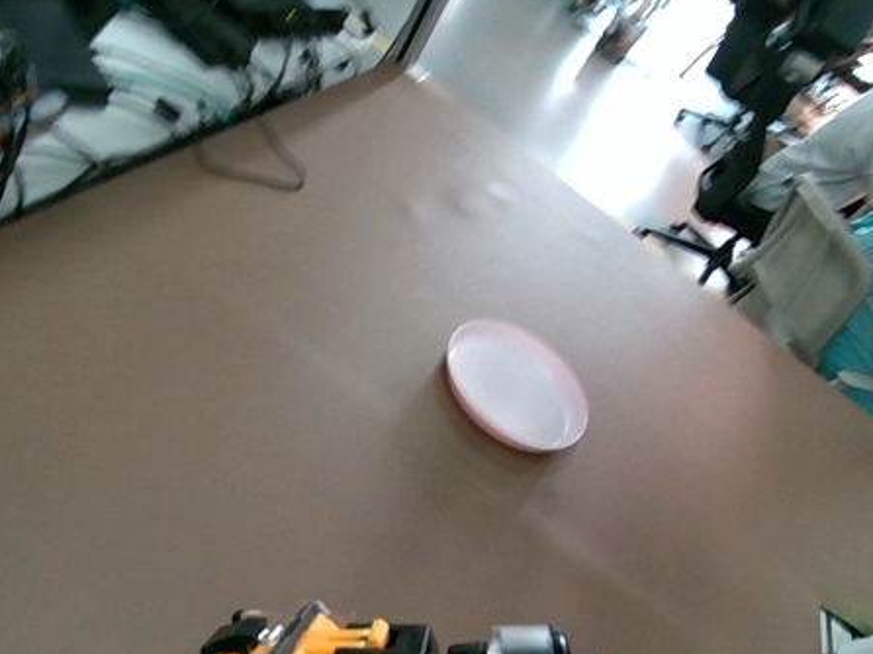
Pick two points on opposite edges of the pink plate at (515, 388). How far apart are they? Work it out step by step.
Physical size: about 18.6 cm
Edges: (457, 329), (573, 446)
Apparent size = sqrt((573 - 457)^2 + (446 - 329)^2) = 165 px
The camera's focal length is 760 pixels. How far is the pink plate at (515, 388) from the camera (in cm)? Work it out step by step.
Distance from the camera = focal length * physical size / apparent size = 760 * 18.6 / 165 = 85.7 cm
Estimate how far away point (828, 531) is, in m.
1.029
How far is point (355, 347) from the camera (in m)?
0.789
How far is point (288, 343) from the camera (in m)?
0.745
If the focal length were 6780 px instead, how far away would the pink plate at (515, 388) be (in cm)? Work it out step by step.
Distance from the camera = focal length * physical size / apparent size = 6780 * 18.6 / 165 = 764.3 cm
